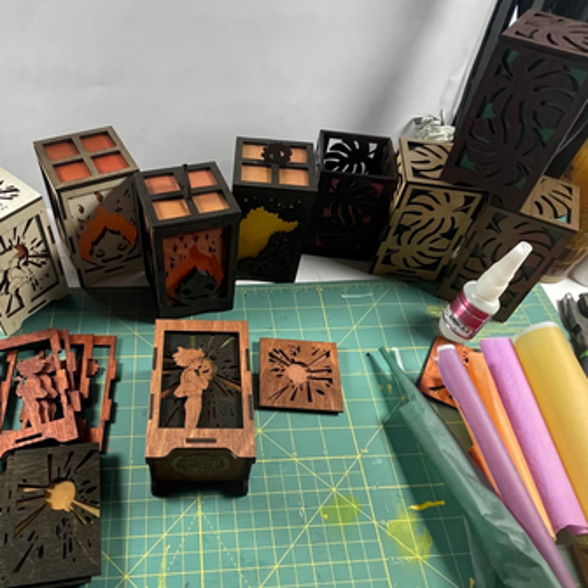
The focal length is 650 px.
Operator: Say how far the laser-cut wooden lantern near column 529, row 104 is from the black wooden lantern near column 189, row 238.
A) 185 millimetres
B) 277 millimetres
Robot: B
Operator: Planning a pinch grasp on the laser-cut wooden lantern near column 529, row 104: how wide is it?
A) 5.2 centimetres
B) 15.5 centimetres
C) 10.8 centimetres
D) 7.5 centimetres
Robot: D
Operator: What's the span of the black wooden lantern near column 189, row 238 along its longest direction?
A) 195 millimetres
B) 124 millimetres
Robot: B
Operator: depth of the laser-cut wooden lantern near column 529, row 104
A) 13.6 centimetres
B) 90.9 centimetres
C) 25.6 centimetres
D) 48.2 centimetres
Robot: D
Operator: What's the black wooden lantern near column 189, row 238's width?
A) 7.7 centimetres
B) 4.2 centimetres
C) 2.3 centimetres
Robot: A
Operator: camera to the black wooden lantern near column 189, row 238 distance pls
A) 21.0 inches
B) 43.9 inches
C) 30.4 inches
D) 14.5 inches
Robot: A
